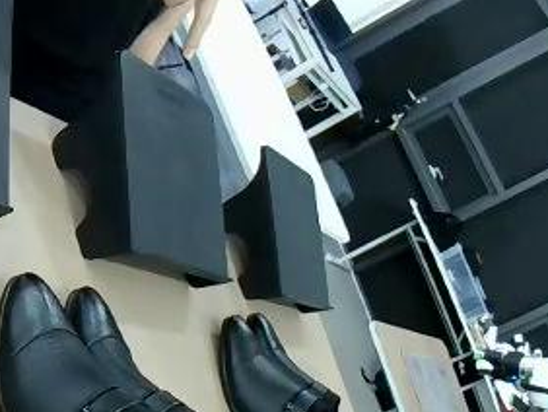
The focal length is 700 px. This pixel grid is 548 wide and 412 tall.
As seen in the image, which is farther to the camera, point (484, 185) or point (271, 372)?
point (484, 185)

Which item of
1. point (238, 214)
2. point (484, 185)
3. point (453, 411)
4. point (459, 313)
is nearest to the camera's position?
point (238, 214)

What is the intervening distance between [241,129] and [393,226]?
4300 mm

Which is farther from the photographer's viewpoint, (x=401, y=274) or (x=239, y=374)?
(x=401, y=274)

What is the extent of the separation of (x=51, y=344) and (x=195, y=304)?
383mm

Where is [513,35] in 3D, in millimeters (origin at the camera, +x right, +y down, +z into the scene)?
(1976, -1402, 5441)

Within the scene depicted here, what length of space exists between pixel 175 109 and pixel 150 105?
57 millimetres

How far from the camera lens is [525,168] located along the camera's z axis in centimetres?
519.1

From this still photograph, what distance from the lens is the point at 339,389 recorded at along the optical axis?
1259 mm

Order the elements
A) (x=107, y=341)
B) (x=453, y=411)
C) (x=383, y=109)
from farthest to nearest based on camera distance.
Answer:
(x=383, y=109), (x=453, y=411), (x=107, y=341)

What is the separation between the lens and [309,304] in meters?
1.146

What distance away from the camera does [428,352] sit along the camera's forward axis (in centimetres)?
274.5

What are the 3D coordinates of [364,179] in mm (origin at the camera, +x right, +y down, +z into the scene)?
(762, -228, 5896)

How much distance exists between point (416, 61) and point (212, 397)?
211.72 inches

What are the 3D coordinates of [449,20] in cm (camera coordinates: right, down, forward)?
(152.0, -158.1, 575.7)

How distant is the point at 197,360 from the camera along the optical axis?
33.13 inches

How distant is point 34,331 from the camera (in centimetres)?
54.2

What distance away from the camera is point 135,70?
79.8cm

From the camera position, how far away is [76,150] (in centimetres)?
76.8

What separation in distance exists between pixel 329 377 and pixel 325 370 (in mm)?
16

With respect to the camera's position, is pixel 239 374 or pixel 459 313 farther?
pixel 459 313

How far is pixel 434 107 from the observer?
568.1 cm

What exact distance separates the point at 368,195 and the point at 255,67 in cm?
399.3
